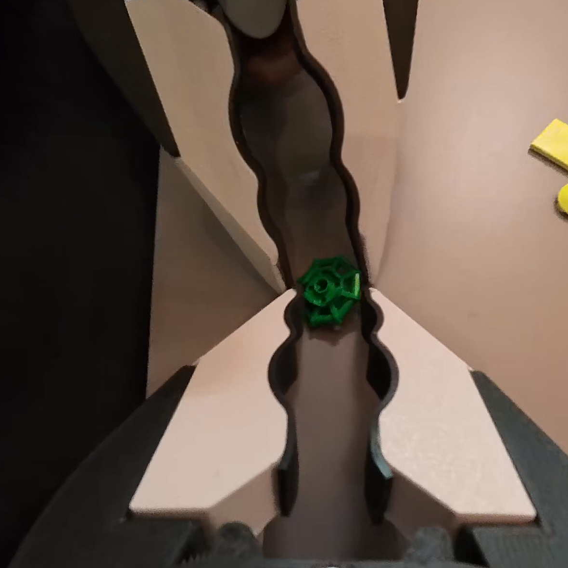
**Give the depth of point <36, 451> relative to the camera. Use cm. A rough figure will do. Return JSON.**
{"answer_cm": 17}

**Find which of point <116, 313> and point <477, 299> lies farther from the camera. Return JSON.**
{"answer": "point <116, 313>"}

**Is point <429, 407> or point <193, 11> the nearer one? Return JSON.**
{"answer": "point <429, 407>"}

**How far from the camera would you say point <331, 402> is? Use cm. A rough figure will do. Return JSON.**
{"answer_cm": 14}

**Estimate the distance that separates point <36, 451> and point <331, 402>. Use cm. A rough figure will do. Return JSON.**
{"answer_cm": 12}

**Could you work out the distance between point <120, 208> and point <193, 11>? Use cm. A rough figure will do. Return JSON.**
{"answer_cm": 11}

